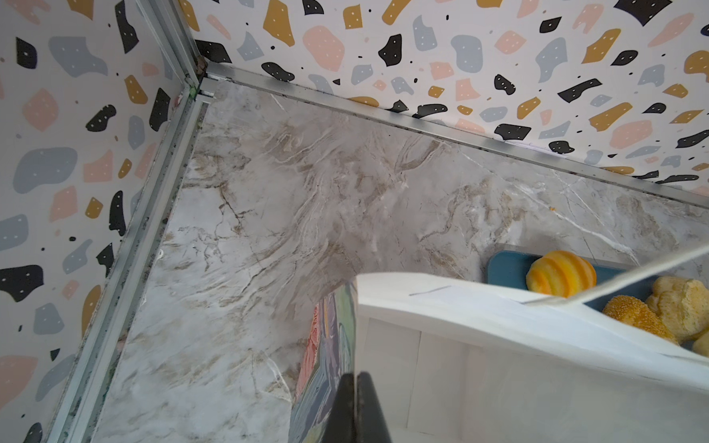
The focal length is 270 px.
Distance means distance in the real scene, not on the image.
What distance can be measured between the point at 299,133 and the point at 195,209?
0.561ft

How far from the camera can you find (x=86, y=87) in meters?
0.283

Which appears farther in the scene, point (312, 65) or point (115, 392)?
point (312, 65)

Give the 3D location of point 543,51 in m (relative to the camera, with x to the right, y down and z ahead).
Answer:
(0.237, -0.199, 0.352)

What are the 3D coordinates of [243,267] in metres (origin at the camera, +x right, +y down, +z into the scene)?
(-0.137, 0.054, 0.330)

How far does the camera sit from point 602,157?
0.501 metres

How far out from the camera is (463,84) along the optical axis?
40.8cm

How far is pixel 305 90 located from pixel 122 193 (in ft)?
0.953

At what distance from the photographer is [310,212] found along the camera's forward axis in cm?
36.7

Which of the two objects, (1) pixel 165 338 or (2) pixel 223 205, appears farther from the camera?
(2) pixel 223 205

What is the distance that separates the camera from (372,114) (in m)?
0.453

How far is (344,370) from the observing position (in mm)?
110

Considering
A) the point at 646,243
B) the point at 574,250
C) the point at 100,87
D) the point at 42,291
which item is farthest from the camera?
the point at 646,243

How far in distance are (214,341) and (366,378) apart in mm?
281

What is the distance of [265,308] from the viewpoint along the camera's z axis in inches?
12.59

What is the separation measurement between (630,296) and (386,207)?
39.6 centimetres

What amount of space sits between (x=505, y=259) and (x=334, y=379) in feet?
1.158

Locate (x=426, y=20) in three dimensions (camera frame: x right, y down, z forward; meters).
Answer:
(0.086, -0.223, 0.336)

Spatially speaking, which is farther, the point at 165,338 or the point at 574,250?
the point at 574,250

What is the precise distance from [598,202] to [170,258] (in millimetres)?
659

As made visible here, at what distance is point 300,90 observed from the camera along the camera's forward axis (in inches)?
17.39

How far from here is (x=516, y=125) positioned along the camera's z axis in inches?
18.21

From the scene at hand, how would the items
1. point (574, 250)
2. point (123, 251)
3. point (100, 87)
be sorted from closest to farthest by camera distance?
point (100, 87) → point (123, 251) → point (574, 250)
